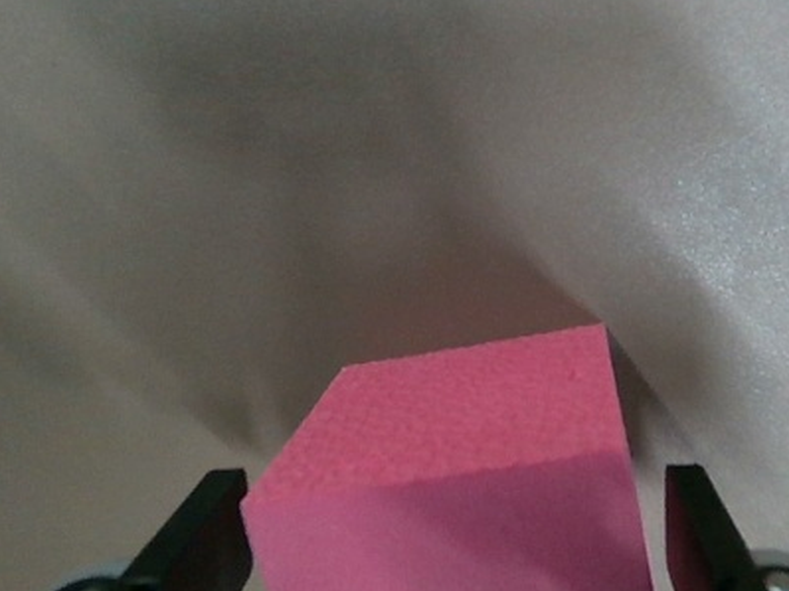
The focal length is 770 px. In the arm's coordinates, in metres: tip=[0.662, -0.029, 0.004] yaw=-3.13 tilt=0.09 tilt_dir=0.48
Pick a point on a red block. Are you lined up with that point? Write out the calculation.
Red block: at (455, 516)
Spot straight below the gripper: (458, 481)
Gap right in the image ≈ 0.006 m
Gap up in the image ≈ 0.023 m, ignoring height (the point only appears below the landing spot because of the viewpoint)
Image right, in the arm's axes = (cos(yaw), sin(yaw)) = (cos(-3.13), sin(-3.13)) = (-1.000, -0.012)
Image up, in the arm's axes = (-sin(yaw), cos(yaw)) = (0.012, -1.000)
Move = gap right · image right + gap up · image up = 0.006 · (-1.000, -0.012) + 0.023 · (0.012, -1.000) = (-0.006, -0.023) m
New position = tip + move = (0.662, -0.029) + (-0.006, -0.023) = (0.656, -0.052) m
Distance to move = √((-0.006)² + (-0.023)²) = 0.024 m
Lined up (within 0.02 m)? 0.024 ≥ 0.02, so no
